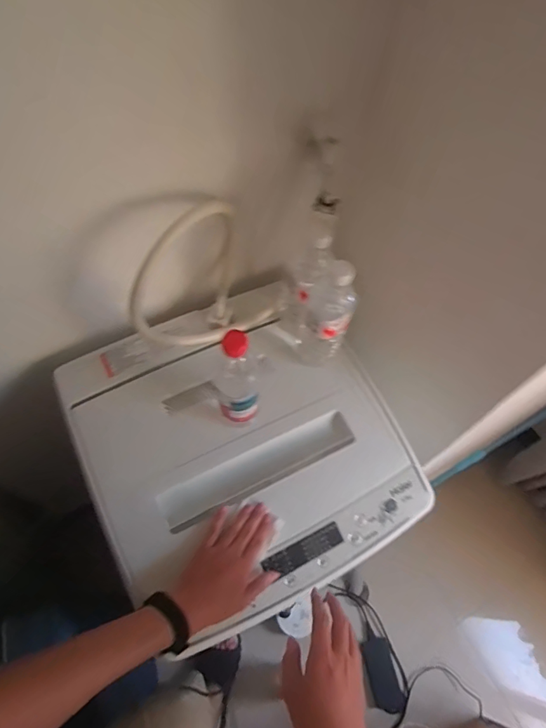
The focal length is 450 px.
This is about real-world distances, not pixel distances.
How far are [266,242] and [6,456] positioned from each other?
67.6 centimetres

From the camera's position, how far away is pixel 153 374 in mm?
776

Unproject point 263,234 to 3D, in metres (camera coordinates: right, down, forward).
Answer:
(-0.016, -0.231, 0.817)

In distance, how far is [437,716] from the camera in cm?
130.2

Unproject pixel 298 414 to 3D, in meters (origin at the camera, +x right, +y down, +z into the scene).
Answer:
(0.042, 0.084, 0.747)

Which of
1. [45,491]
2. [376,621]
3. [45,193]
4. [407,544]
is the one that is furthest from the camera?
[407,544]

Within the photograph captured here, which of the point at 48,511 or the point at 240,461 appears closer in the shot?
the point at 240,461

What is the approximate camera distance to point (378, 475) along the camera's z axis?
0.722m

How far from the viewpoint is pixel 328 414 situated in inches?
29.69

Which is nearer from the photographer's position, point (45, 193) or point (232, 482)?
point (45, 193)

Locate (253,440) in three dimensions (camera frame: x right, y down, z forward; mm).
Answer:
(-32, 124, 719)

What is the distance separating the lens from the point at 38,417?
2.976 feet

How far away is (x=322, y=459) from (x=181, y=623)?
305 millimetres

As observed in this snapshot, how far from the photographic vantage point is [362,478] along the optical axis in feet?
2.345

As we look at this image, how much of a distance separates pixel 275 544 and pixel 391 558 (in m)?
1.044

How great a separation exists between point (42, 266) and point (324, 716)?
64.7 centimetres

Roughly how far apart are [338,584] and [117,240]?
1.256m

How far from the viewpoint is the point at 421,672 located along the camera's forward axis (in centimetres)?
134.0

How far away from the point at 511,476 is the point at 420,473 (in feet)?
3.319

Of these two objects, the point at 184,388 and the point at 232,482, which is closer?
the point at 232,482

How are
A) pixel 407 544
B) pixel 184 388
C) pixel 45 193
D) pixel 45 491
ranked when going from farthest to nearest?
1. pixel 407 544
2. pixel 45 491
3. pixel 184 388
4. pixel 45 193

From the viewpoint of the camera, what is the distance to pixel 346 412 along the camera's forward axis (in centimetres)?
75.8

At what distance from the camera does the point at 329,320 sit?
2.173 feet
